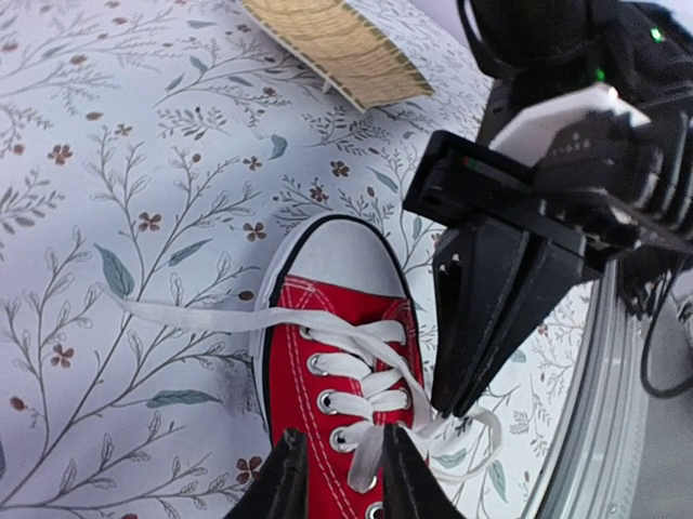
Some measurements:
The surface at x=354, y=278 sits 17.5 centimetres from the camera.
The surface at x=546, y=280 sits 12.5 centimetres from the camera.
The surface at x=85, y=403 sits 12.9 centimetres from the camera.
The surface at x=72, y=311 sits 14.4 centimetres from the camera.
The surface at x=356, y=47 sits 36.9 centimetres from the camera.
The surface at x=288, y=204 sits 23.6 centimetres from the camera.
